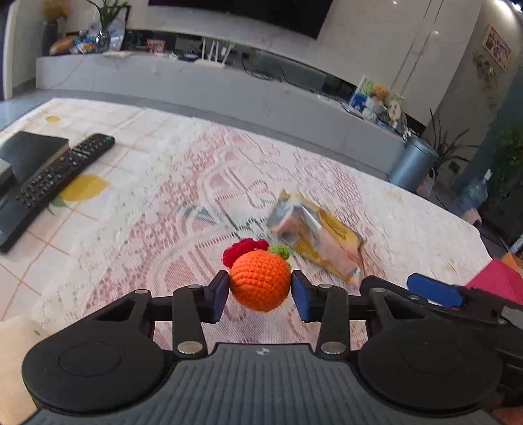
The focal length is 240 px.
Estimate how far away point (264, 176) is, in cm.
33.3
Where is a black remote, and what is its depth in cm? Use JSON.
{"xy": [55, 182], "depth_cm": 19.5}
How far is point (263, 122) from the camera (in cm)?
152.6
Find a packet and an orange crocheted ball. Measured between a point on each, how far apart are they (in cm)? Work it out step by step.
Packet: at (320, 238), depth ≈ 22.4 cm
Orange crocheted ball: at (259, 280), depth ≈ 12.9 cm
Offset in the image plane ≈ 5.8 cm
Depth offset = 22.4 − 12.9 = 9.5 cm
Distance = √(offset in the image plane² + depth offset²) = √(5.8² + 9.5²) = 11.1 cm
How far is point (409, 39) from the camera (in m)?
1.17
